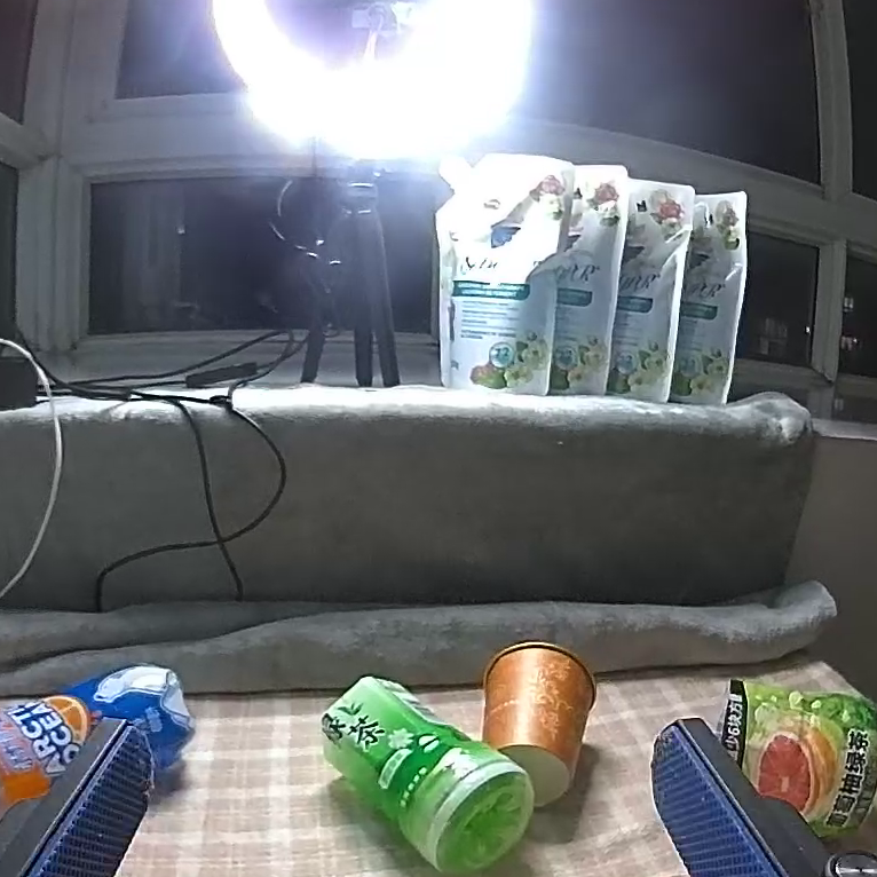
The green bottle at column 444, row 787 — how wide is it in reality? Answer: About 0.057m, judging by the image.
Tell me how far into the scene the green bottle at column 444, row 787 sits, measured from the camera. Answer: It's roughly 0.307m from the lens.
